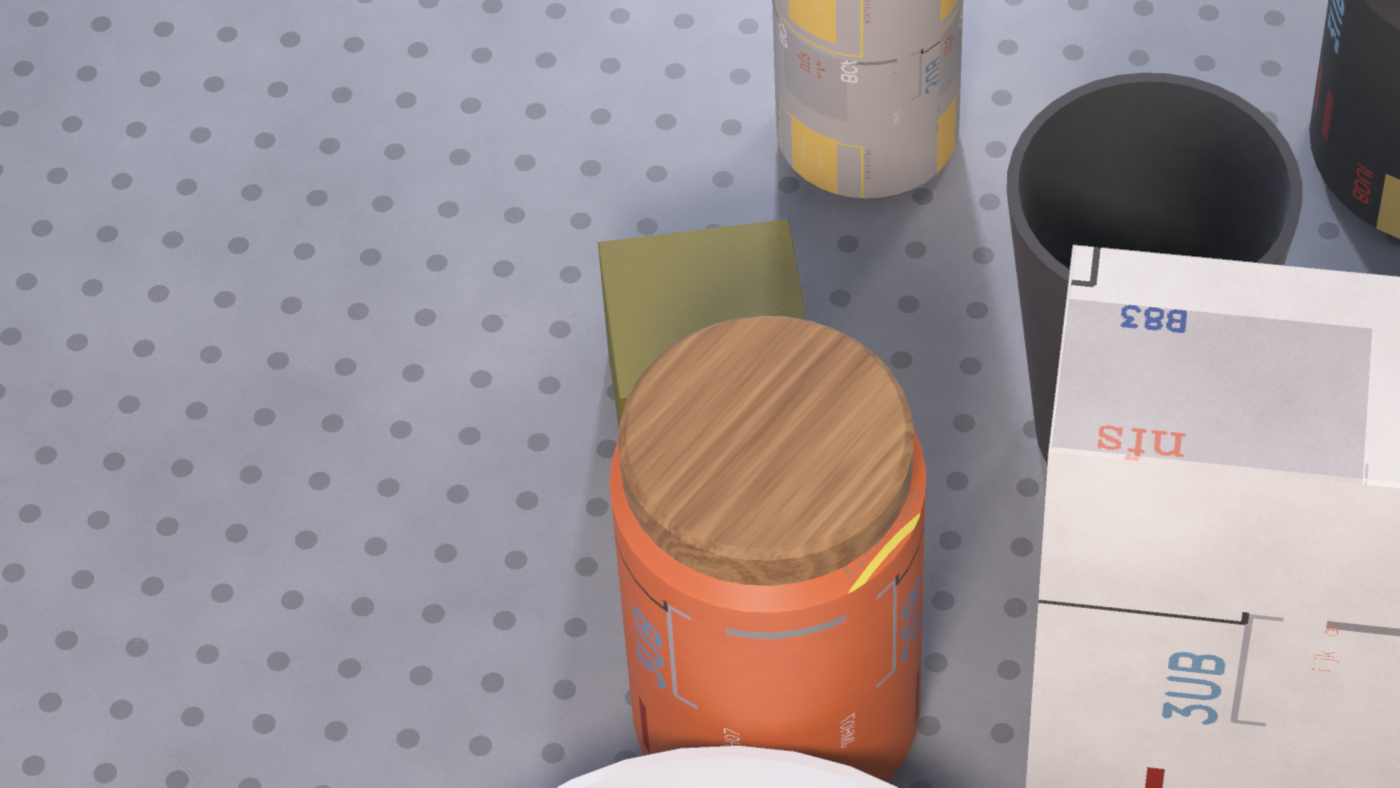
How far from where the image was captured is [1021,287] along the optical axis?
39.39 inches

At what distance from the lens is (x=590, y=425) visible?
1.076m

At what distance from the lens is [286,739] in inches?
40.25

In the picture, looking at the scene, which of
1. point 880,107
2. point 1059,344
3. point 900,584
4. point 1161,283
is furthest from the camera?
point 880,107

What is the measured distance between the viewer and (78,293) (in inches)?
43.64

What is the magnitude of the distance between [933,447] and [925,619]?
0.182 ft

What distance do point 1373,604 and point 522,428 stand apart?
0.296 m

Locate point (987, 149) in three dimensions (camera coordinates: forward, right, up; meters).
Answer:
(1.127, 0.083, 0.071)

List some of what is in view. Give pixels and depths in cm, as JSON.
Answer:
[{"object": "jar", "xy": [772, 546], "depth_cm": 89.6}]

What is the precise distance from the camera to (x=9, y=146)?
1140 mm

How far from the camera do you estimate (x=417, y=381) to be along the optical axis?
108.7cm

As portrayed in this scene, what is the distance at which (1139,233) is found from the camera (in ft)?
3.421

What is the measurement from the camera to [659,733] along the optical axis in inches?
38.72

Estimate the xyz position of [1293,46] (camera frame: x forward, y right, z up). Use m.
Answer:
(1.145, 0.175, 0.102)

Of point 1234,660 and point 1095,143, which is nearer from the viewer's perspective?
point 1234,660

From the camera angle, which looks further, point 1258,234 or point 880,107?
point 880,107

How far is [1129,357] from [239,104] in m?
0.389

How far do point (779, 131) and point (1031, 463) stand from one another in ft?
0.420
